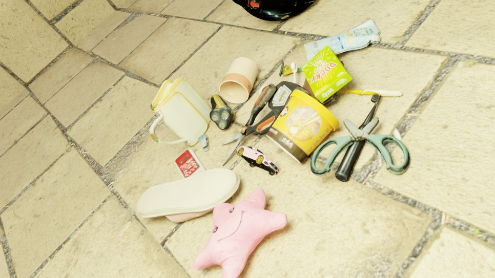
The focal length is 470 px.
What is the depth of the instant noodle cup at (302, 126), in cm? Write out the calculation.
Opposite edges: (320, 103), (281, 149)
Physical size ≈ 12.5 cm
Apparent size = √((320 − 281)² + (149 − 103)²) = 60 px
Depth = focal length × physical size ÷ apparent size = 470 × 12.5 ÷ 60 = 97.9 cm
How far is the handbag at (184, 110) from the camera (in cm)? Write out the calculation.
Opposite edges: (178, 78), (178, 143)
Physical size ≈ 17.0 cm
Apparent size = 143 − 78 = 65 px
Depth = focal length × physical size ÷ apparent size = 470 × 17.0 ÷ 65 = 122.9 cm
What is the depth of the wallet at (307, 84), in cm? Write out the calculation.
Opposite edges: (304, 87), (343, 64)
Physical size ≈ 10.6 cm
Apparent size = √((343 − 304)² + (87 − 64)²) = 45 px
Depth = focal length × physical size ÷ apparent size = 470 × 10.6 ÷ 45 = 110.7 cm
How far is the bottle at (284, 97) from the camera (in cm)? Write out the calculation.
Opposite edges: (268, 107), (305, 88)
Physical size ≈ 9.9 cm
Apparent size = √((305 − 268)² + (107 − 88)²) = 42 px
Depth = focal length × physical size ÷ apparent size = 470 × 9.9 ÷ 42 = 110.8 cm
